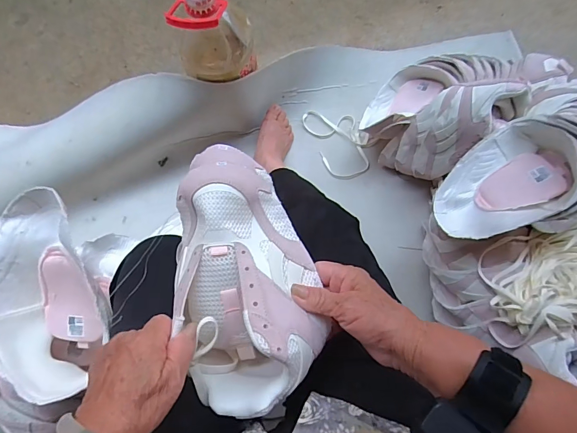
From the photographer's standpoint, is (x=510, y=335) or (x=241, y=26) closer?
(x=510, y=335)

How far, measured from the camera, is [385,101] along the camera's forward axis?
0.833m

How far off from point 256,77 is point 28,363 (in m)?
0.625

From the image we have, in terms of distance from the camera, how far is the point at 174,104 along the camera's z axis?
740mm

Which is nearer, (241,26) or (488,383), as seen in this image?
(488,383)

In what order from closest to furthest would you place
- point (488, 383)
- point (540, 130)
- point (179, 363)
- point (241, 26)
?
point (488, 383)
point (179, 363)
point (540, 130)
point (241, 26)

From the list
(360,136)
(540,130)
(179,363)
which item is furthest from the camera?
(360,136)

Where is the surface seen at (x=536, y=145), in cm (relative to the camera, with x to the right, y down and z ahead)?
(40.2, -11.6, 60.8)

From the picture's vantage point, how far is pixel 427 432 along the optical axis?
0.265 metres

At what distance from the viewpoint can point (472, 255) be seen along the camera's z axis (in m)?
0.644

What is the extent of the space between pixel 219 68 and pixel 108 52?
51.1 centimetres

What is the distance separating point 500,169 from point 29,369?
2.376 ft

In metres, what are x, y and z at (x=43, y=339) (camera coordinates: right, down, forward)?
(-0.304, 0.152, 0.466)

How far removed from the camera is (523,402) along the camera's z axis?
25.7 centimetres

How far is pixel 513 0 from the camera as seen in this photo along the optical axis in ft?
3.392

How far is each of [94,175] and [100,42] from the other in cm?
47.8

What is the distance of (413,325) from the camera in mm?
302

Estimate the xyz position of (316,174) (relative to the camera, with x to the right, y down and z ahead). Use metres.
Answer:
(0.065, -0.097, 0.861)

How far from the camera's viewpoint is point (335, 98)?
95.1 centimetres

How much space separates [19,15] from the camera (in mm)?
1081

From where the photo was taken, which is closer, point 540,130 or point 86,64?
point 540,130

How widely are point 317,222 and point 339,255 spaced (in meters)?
0.050

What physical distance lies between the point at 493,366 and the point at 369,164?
0.635 meters
